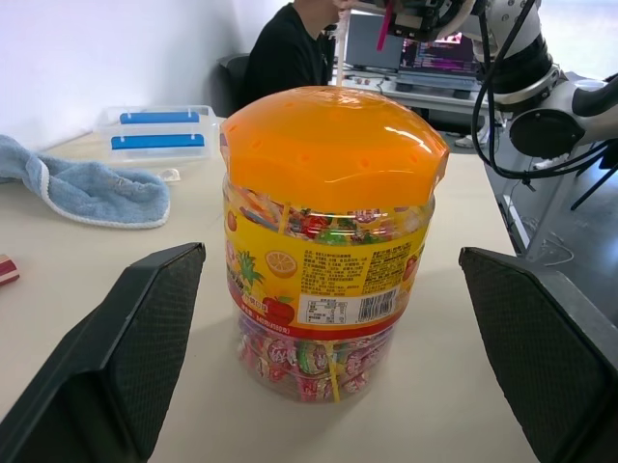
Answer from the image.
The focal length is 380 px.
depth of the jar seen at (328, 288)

7 inches

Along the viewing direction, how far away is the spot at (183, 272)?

3 inches

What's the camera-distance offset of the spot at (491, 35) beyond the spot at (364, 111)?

6 inches

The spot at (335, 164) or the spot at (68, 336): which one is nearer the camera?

the spot at (68, 336)

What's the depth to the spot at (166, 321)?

3 inches

